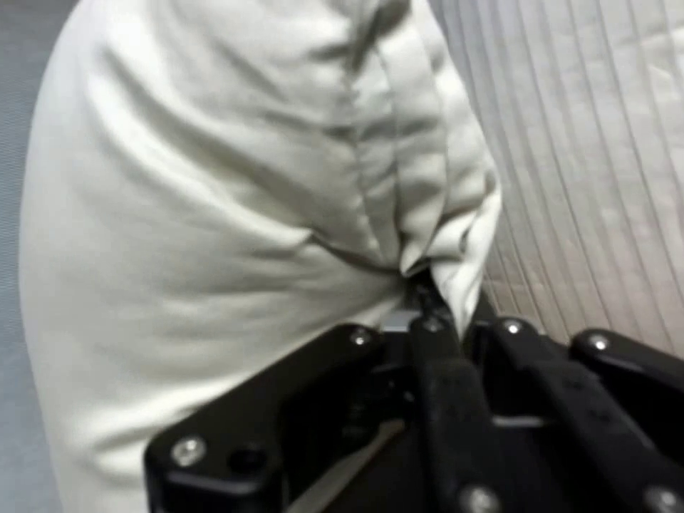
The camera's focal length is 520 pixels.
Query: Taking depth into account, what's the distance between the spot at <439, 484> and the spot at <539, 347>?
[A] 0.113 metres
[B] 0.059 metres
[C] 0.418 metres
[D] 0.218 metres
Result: B
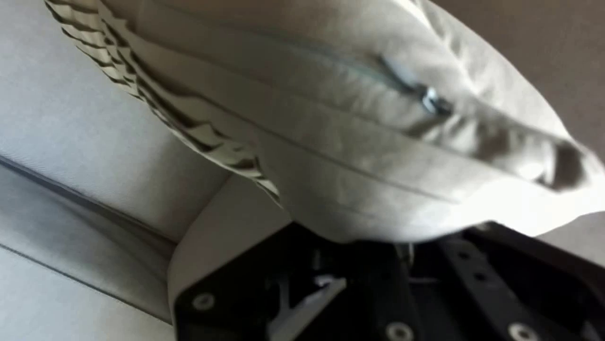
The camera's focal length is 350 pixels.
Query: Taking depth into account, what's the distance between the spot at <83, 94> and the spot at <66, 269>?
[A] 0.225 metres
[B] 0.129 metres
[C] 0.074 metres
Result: A
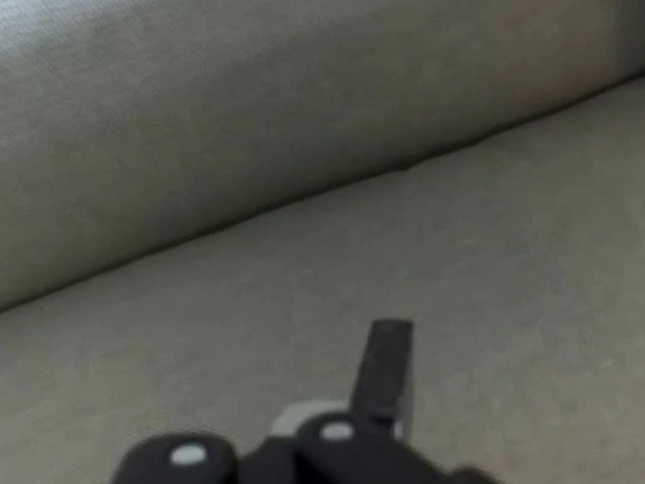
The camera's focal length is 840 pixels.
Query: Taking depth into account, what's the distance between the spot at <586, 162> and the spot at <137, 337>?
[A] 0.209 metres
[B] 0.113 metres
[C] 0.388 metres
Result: A
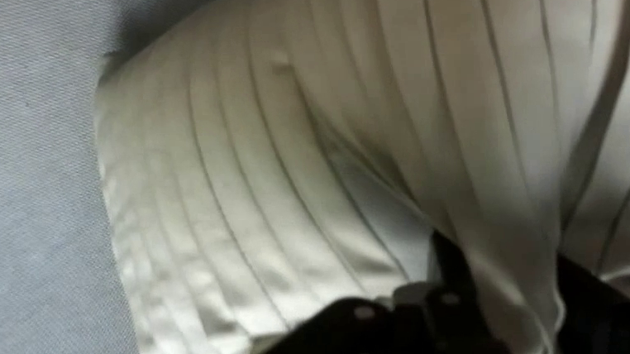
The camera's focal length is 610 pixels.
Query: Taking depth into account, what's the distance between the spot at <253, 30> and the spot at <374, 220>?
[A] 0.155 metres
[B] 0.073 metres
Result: B
